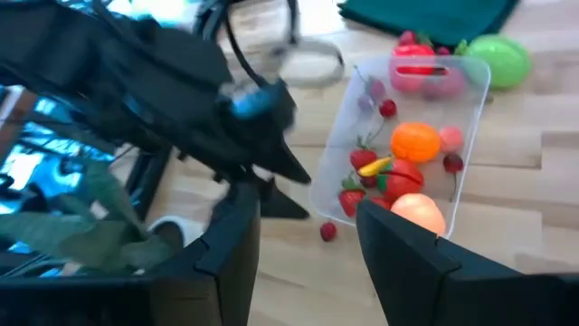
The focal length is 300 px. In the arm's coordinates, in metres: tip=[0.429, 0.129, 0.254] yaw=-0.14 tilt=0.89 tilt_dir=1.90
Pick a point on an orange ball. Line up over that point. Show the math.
Orange ball: pixel (414, 140)
Spot straight below the gripper: (416, 264)
Offset right in the image ≈ 0.024 m
Offset up in the image ≈ 0.124 m
Image right, in the arm's axes = (cos(yaw), sin(yaw)) = (cos(-0.14), sin(-0.14)) = (0.990, -0.140)
Image up, in the arm's axes = (-sin(yaw), cos(yaw)) = (0.140, 0.990)
Move = offset right · image right + offset up · image up = 0.024 · (0.990, -0.140) + 0.124 · (0.140, 0.990) = (0.041, 0.119) m
New position = tip + move = (0.429, 0.129) + (0.041, 0.119) = (0.470, 0.248) m
Length of the move = √(0.041² + 0.119²) = 0.126 m
Lined up before the move (within 0.02 m)? 0.126 ≥ 0.02, so no
